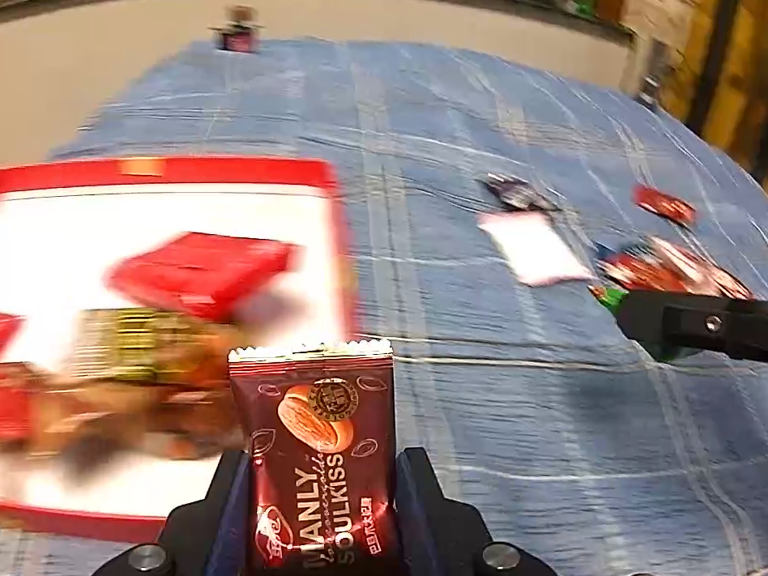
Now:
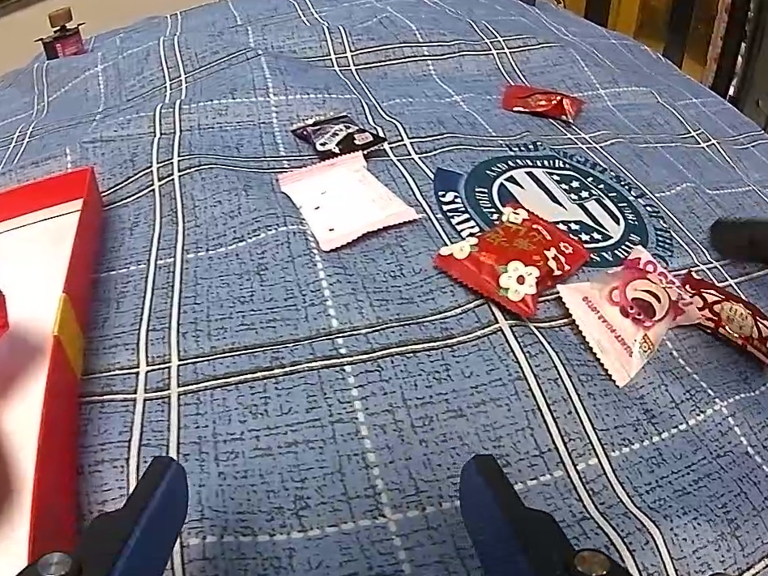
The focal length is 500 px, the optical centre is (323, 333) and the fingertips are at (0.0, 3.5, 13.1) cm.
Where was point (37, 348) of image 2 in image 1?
[297, 299]
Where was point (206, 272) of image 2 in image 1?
[430, 276]
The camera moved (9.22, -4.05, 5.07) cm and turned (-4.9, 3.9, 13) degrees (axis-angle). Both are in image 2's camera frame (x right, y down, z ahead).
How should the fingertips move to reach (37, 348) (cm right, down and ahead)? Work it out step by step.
Same point in image 1: (297, 299)
Lens distortion: too large to triangulate
Estimated depth ≈ 20.6 cm
Right of the camera ≈ -13.3 cm
Down from the camera ≈ 0.7 cm
From the fingertips = (right, down, depth) - fingertips = (-13.3, 0.7, 20.6) - (0.0, 3.5, 13.1) = (-13.3, -2.8, 7.5) cm
Is that point where the fingertips would close? no
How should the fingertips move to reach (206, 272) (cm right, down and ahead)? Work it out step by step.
Same point in image 1: (430, 276)
Lens distortion: small
Without the rotation = (430, 276) rotated by (4.9, -3.9, -13) degrees = (376, 214)
Parallax in x = 376 - 206 = 170 px
Pixels from centre = 376 - 323 = 53 px
Depth = (focal length × move right - pixels from centre × move ahead) / parallax = (500 × 9.22 - 53 × 5.07) / 170 = (4610 - 268.71) / 170 = 4341.29 / 170 = 25.5 cm
Right of the camera ≈ -6.1 cm
Down from the camera ≈ -3.2 cm
From the fingertips = (right, down, depth) - fingertips = (-6.1, -3.2, 25.5) - (0.0, 3.5, 13.1) = (-6.1, -6.7, 12.4) cm
Is that point where the fingertips would close? no
